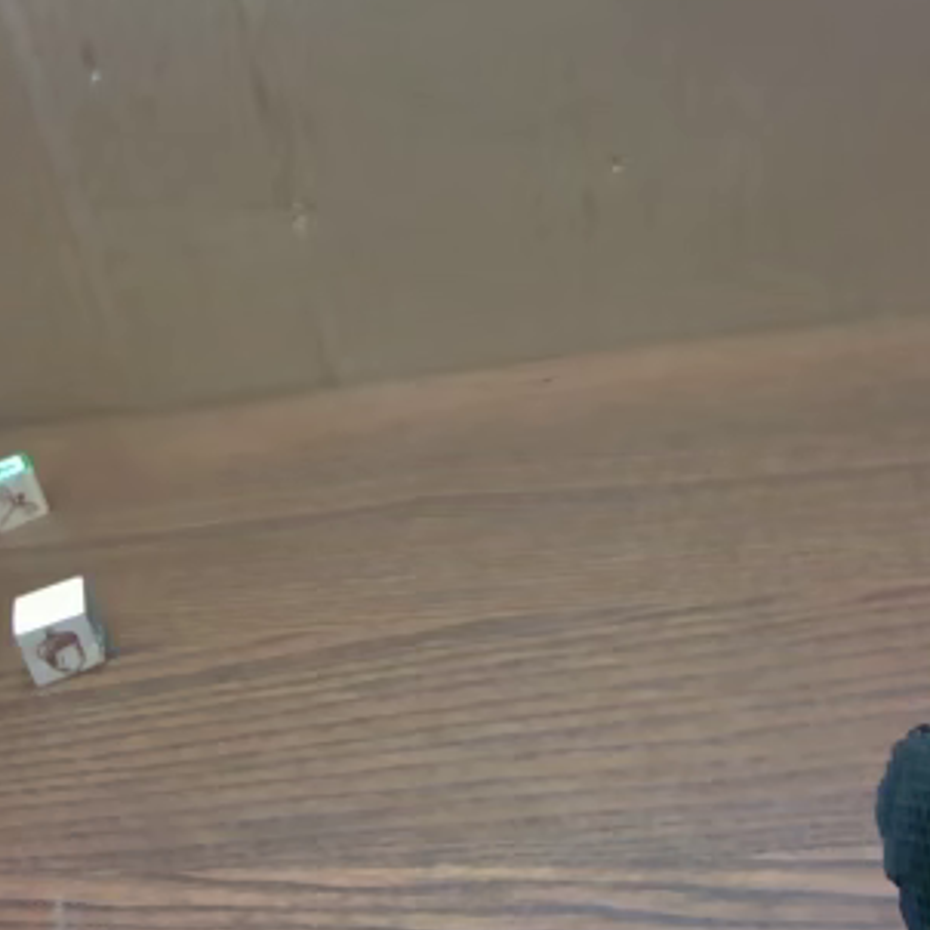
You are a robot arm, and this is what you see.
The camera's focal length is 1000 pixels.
The cube at (56,614) lies at roughly 420 mm from the camera.
A gripper closing on the cube at (56,614) needs an opening of about 36 mm.
